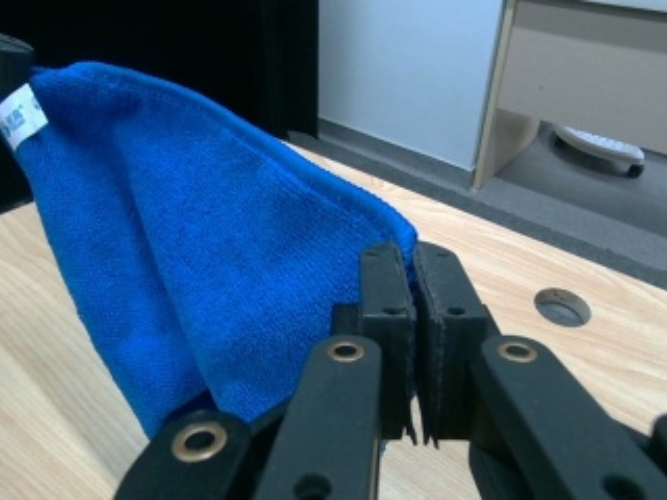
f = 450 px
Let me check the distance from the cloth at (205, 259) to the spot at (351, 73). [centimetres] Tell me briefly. Estimated: 174.4 cm.
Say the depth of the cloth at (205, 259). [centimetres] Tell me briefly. About 17.4 cm from the camera.
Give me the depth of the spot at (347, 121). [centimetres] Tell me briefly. 191.5 cm or so.
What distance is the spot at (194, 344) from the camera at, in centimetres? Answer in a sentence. I'd say 17.4 cm.
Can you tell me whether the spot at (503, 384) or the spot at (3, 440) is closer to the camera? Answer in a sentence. The spot at (503, 384) sits closer.
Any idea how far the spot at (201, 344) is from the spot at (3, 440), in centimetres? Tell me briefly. 24.7 cm or so.
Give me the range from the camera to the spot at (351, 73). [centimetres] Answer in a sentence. The spot at (351, 73) sits about 177.0 cm away.
